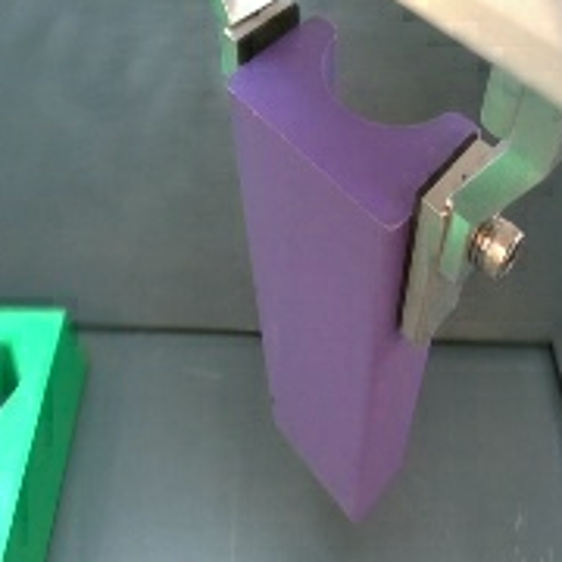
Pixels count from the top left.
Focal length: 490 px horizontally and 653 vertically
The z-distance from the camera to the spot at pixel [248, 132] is 134 mm.
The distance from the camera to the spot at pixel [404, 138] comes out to 118 mm.
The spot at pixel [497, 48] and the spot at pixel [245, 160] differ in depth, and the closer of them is the spot at pixel [497, 48].
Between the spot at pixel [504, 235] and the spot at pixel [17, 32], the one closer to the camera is the spot at pixel [504, 235].
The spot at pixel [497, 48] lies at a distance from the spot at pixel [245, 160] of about 80 mm.
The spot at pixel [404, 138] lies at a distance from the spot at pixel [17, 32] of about 347 mm.
